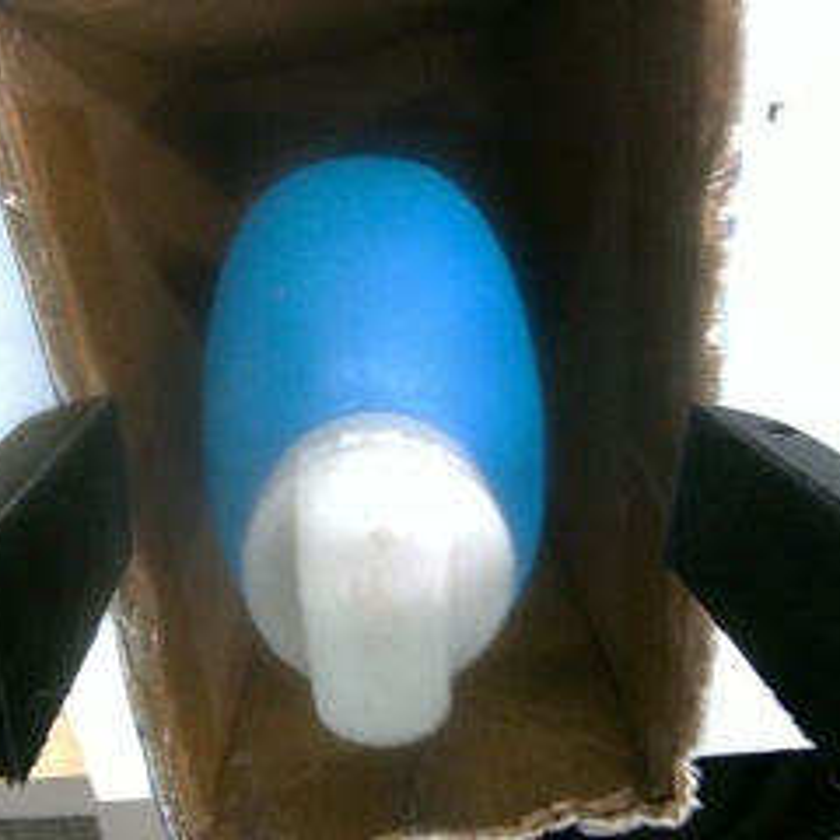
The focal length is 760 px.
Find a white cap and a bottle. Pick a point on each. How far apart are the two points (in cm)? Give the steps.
White cap: pixel (376, 540), depth ~ 8.1 cm
Bottle: pixel (369, 369), depth ~ 10.1 cm
Gap in the image plane ~ 2.0 cm
Depth gap = 10.1 - 8.1 = 2.0 cm
Straight-line distance = sqrt(gap in the image plane**2 + depth gap**2) = sqrt(2.0**2 + 2.0**2) = 2.8 cm
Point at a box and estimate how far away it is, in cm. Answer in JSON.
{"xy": [155, 99], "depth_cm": 17.0}
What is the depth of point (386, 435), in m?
0.089
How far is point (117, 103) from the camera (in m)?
0.144
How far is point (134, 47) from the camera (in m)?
0.151
